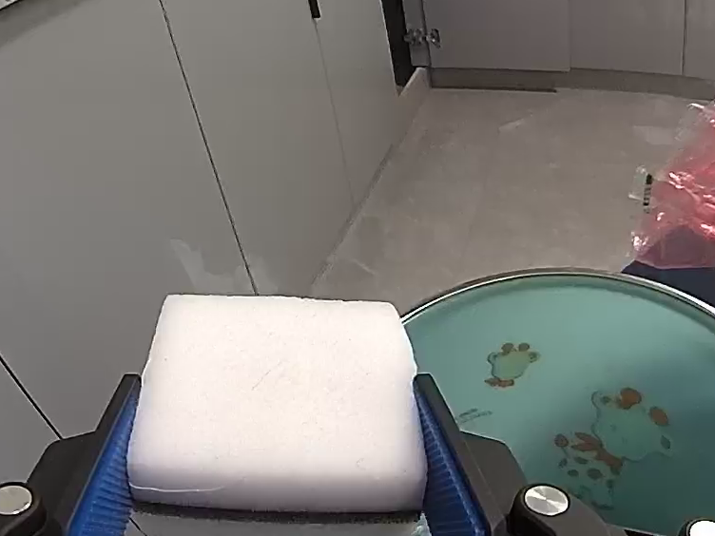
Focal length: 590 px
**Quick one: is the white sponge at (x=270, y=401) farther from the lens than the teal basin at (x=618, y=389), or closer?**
Closer

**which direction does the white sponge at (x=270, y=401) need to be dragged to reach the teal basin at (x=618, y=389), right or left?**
Right

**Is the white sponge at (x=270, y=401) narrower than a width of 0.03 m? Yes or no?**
No

